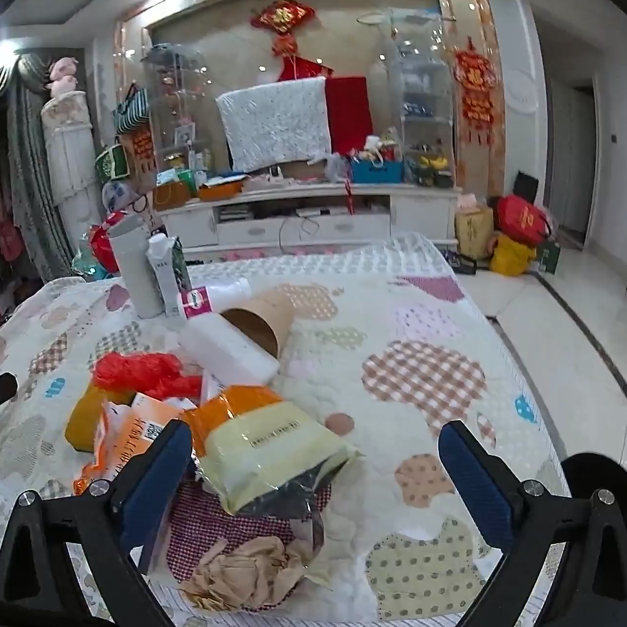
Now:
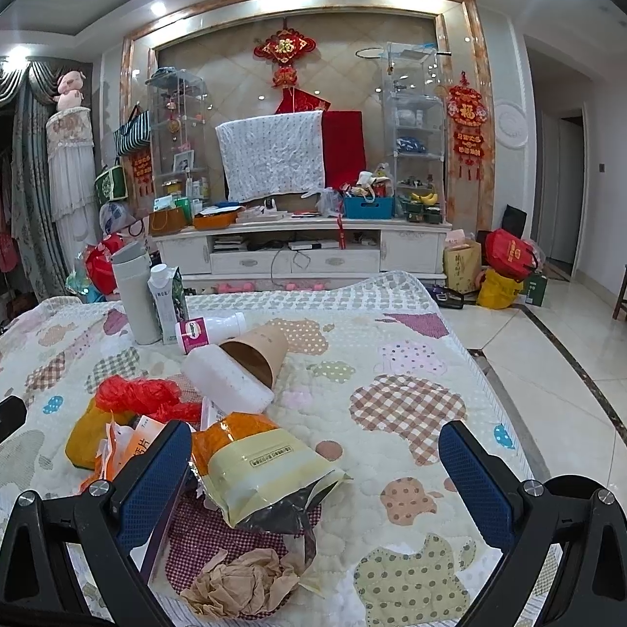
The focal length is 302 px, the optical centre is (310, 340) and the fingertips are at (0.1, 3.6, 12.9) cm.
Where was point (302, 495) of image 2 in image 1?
[310, 474]
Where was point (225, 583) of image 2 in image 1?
[225, 576]
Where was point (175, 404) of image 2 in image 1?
[175, 378]
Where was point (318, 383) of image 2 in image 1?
[328, 351]
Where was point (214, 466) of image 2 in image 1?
[211, 446]
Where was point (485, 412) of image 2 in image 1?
[506, 382]
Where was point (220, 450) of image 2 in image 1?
[218, 427]
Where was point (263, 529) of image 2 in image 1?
[267, 513]
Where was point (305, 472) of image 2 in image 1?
[312, 450]
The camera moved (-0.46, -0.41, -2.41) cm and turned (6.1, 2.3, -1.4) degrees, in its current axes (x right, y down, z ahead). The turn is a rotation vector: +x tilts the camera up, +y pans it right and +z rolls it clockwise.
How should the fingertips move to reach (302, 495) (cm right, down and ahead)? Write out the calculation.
In image 1: (310, 474)
Lens distortion: too large to triangulate
Depth by eye ≈ 19.8 cm
Right of the camera ≈ -0.6 cm
Down from the camera ≈ 11.2 cm
From the fingertips = (right, down, depth) − fingertips = (-0.6, 11.2, 19.8) − (0.1, 3.6, 12.9) = (-0.7, 7.6, 6.9) cm
Would closing now pinch that exact spot? no
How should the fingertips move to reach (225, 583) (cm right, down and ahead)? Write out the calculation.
In image 1: (225, 576)
Lens distortion: too large to triangulate
Depth by eye ≈ 13.5 cm
Right of the camera ≈ -5.3 cm
Down from the camera ≈ 15.0 cm
From the fingertips = (right, down, depth) − fingertips = (-5.3, 15.0, 13.5) − (0.1, 3.6, 12.9) = (-5.4, 11.4, 0.6) cm
Would closing now pinch that exact spot? no
